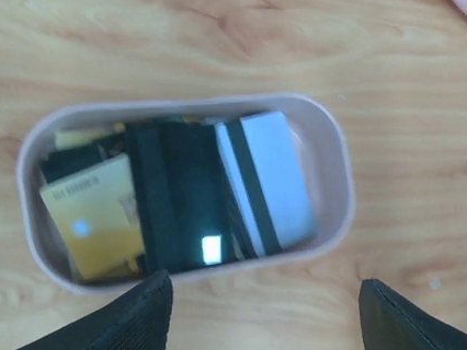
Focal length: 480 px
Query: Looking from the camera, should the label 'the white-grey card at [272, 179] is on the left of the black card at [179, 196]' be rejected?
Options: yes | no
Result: yes
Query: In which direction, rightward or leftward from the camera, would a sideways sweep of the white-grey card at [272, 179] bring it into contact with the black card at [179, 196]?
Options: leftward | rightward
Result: leftward
